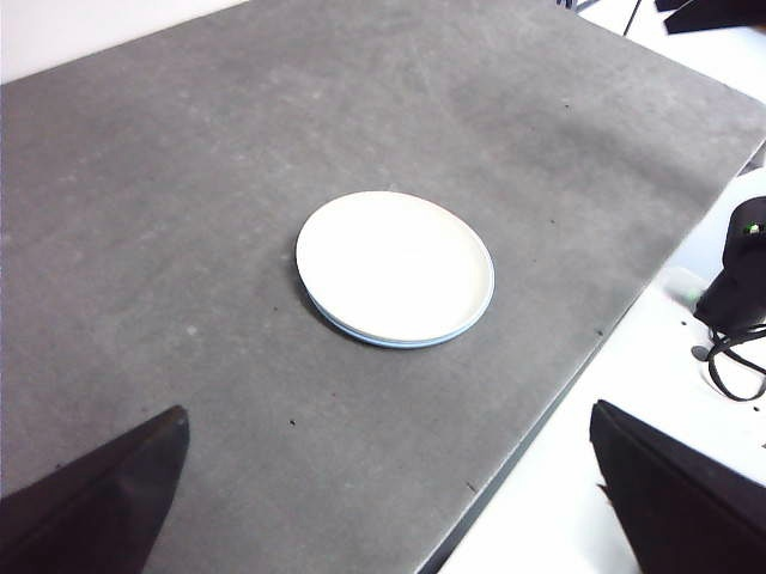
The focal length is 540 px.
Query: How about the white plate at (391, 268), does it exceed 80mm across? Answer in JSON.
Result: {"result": true}
